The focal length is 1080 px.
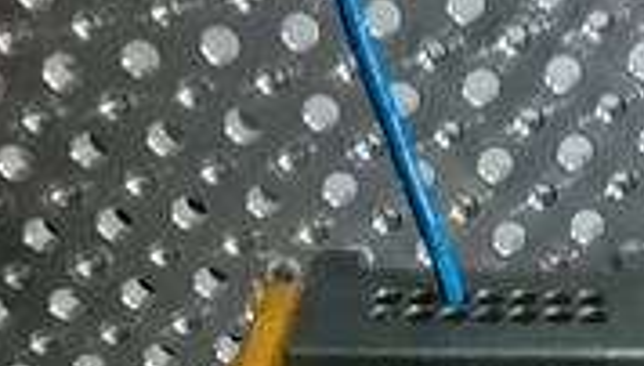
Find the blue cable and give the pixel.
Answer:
(363, 45)

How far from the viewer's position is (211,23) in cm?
27.0

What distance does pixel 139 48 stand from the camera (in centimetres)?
27.6

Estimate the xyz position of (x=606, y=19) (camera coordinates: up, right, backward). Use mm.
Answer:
(39, 67, -254)

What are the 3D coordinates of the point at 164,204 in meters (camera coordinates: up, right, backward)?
(-0.006, -0.040, -0.288)

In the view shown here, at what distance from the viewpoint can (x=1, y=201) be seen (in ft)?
0.98

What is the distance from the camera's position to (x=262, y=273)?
290 mm

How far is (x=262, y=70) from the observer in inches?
10.69

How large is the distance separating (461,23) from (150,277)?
0.352ft

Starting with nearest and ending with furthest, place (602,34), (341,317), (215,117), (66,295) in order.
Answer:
(341,317) < (602,34) < (215,117) < (66,295)

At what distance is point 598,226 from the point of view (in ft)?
0.88

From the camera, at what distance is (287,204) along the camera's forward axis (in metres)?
0.28

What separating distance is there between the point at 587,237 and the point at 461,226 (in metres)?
0.03

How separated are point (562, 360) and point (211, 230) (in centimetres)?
18.2

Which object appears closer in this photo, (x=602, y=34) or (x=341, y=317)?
(x=341, y=317)

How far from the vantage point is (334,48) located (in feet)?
0.87
